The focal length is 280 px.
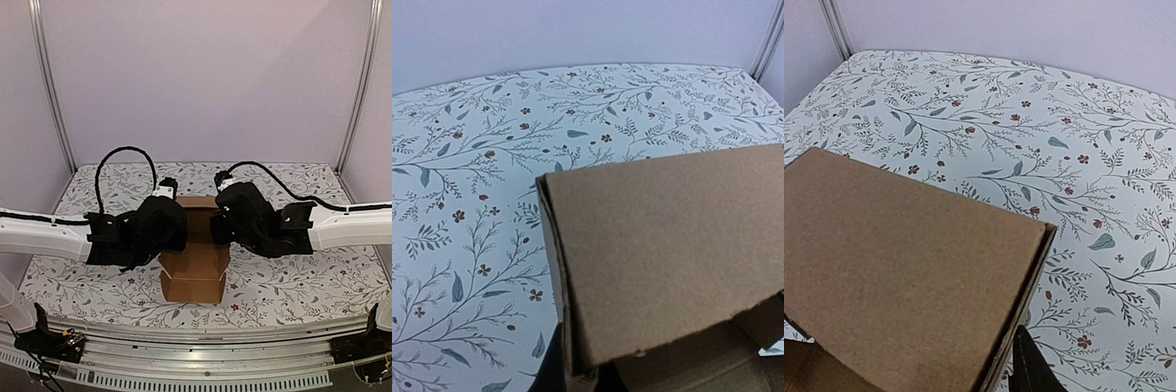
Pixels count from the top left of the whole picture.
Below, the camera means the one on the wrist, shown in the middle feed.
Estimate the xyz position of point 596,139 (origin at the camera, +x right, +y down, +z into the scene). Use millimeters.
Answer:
(13, -84, 409)

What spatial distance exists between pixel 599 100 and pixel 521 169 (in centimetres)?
19.9

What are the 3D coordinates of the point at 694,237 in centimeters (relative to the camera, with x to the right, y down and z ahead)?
(2.6, 1.0, 6.4)

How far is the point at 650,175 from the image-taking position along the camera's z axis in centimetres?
8.3

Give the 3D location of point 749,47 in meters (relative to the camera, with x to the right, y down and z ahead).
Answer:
(0.441, -0.400, 0.594)

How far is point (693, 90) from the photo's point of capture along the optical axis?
52.7cm

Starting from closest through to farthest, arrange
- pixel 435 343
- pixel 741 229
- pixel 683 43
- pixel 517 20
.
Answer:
pixel 741 229 → pixel 435 343 → pixel 517 20 → pixel 683 43

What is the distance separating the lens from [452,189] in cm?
33.4

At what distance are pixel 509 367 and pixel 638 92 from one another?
0.480m

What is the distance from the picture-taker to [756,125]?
0.482 m

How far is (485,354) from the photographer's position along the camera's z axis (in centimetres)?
22.6

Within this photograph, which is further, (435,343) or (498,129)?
(498,129)

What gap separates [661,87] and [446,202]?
0.447 m

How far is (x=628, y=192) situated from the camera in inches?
3.05

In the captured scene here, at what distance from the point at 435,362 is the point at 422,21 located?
0.524 meters

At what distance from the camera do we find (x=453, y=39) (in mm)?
420

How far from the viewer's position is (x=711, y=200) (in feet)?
0.246

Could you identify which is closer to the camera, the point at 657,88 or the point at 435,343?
the point at 435,343

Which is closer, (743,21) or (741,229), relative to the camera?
(741,229)

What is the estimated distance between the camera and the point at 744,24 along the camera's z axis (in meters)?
0.533

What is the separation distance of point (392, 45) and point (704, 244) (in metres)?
0.585

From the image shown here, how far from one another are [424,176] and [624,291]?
37.5cm

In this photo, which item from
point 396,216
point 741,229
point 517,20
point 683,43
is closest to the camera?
point 741,229
